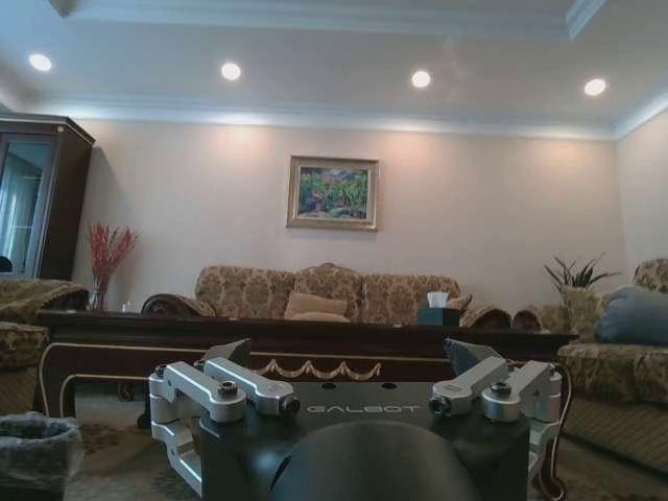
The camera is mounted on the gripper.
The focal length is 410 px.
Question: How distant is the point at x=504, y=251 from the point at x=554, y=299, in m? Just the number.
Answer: 0.57

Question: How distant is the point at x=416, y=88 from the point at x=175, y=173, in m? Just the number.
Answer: 2.23

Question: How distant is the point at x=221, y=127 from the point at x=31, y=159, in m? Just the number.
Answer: 1.53

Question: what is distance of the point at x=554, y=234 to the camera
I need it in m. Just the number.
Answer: 3.58

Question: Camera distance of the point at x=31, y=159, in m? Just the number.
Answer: 3.23

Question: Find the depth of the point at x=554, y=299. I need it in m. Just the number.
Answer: 3.42

